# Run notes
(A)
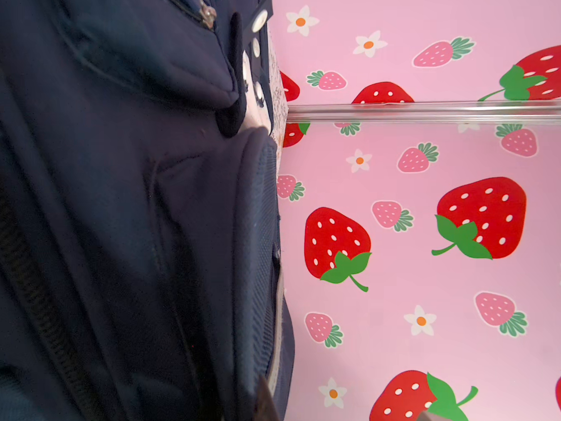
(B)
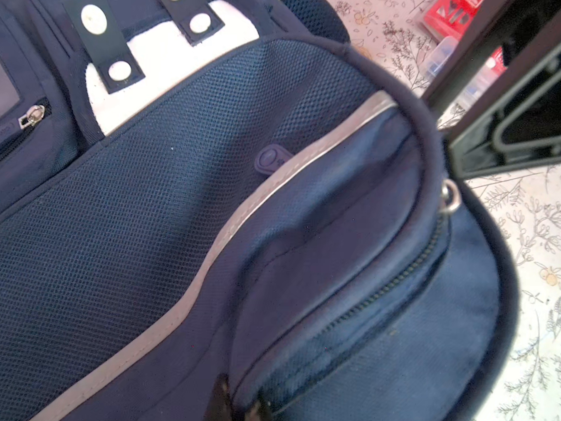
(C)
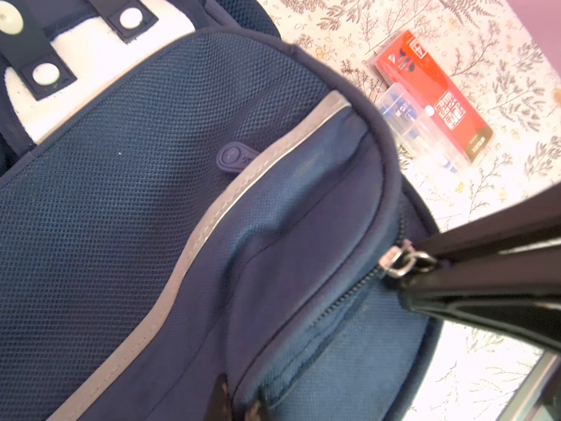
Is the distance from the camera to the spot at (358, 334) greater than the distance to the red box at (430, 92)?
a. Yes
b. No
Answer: b
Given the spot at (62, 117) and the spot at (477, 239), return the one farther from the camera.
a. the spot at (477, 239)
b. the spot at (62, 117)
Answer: b
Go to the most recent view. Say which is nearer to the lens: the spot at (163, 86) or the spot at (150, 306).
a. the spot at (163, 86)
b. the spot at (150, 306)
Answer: b
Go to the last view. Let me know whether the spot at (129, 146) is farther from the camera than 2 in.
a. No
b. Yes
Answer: b
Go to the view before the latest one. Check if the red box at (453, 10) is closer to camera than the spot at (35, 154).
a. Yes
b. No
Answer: b
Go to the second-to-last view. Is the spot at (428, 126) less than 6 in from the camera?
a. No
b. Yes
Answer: b
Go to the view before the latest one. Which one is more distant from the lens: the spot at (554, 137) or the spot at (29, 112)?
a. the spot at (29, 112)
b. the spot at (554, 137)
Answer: a
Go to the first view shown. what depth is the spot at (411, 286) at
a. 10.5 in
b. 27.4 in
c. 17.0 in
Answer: b
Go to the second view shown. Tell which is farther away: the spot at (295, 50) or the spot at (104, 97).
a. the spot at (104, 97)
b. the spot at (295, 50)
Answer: a
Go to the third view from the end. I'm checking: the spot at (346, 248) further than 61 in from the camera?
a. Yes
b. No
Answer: b
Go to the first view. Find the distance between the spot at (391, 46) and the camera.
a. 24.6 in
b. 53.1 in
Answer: a
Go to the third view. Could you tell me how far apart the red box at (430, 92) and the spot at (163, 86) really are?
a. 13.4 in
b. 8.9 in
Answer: a
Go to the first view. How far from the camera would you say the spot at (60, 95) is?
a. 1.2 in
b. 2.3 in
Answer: b
